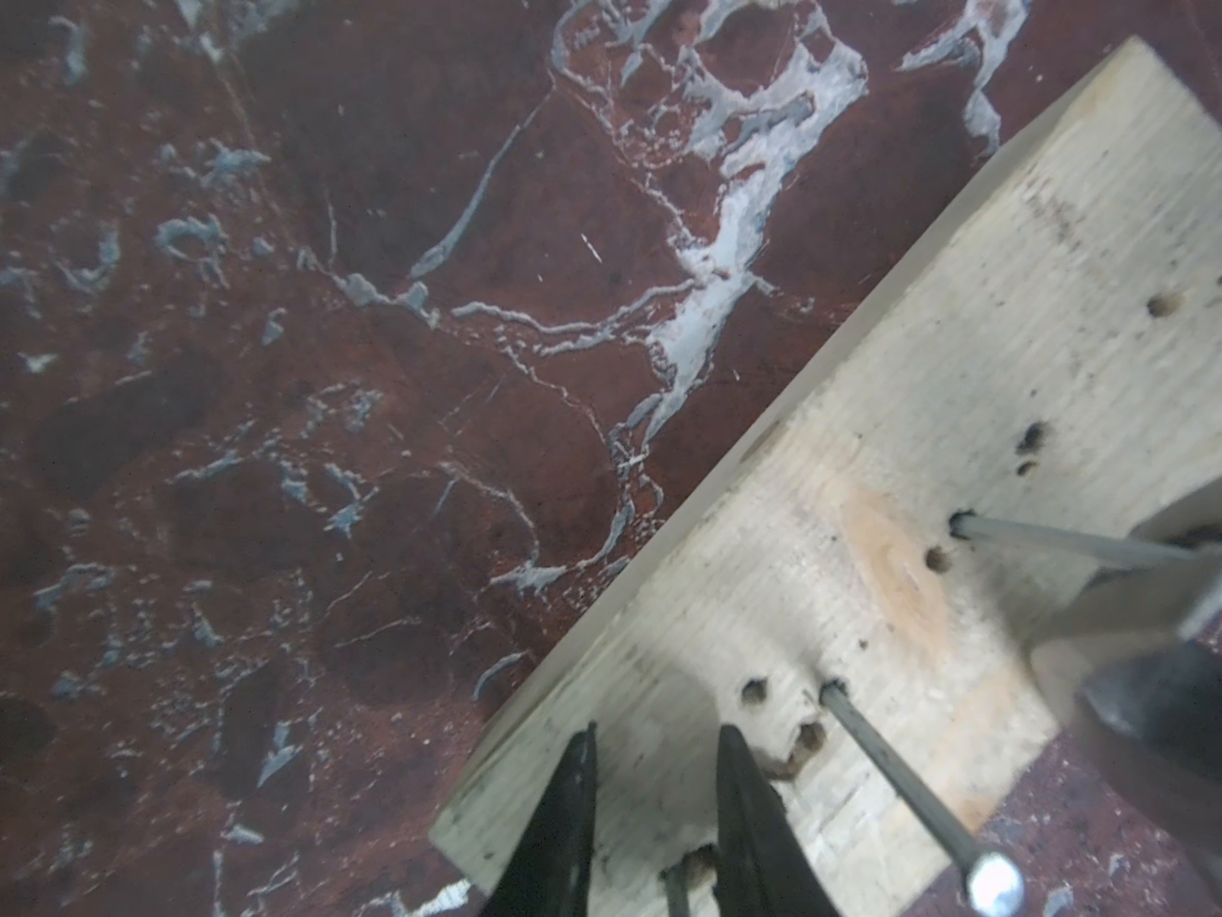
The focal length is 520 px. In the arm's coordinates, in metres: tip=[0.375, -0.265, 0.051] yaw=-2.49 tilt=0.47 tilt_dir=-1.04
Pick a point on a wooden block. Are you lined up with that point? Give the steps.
Wooden block: pixel (1122, 300)
Where the gripper would land: (654, 737)
Error right in the picture ≈ 0.094 m
Error up in the picture ≈ 0.078 m
Picture right, in the arm's axes = (cos(yaw), sin(yaw)) = (cos(-2.49), sin(-2.49)) = (-0.795, -0.606)
Picture up, in the arm's axes = (-sin(yaw), cos(yaw)) = (0.606, -0.795)
Move = error right * picture right + error up * picture up = 0.094 * (-0.795, -0.606) + 0.078 * (0.606, -0.795) = (-0.027, -0.119) m
New position = tip + move = (0.375, -0.265) + (-0.027, -0.119) = (0.348, -0.384) m
Length of the move = sqrt((-0.027)^2 + (-0.119)^2) = 0.122 m
Lined up (within 0.02 m)? 0.122 >= 0.02, so no
